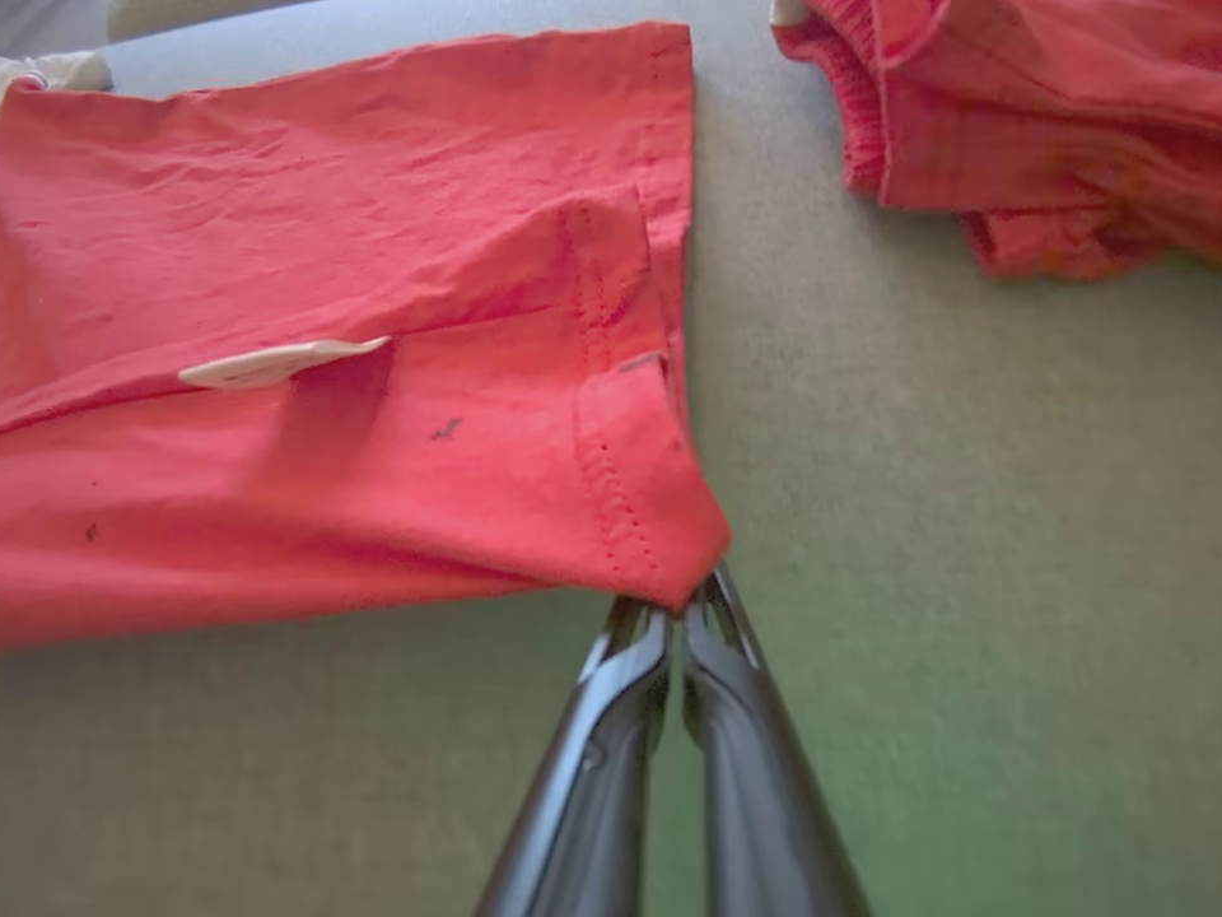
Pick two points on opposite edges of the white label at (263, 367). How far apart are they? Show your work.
Real span ≈ 5.3 cm
Opposite edges: (188, 385), (390, 338)
Span in pixels = √((390 − 188)² + (385 − 338)²) = 207 px
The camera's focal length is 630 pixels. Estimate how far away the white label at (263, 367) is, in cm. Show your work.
Distance = focal length × real span / span in pixels = 630 × 5.3 / 207 = 16.1 cm
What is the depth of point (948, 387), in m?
0.160
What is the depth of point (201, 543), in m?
0.142
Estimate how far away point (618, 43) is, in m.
0.218
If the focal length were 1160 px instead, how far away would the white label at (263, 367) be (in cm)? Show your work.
Distance = focal length × real span / span in pixels = 1160 × 5.3 / 207 = 29.7 cm
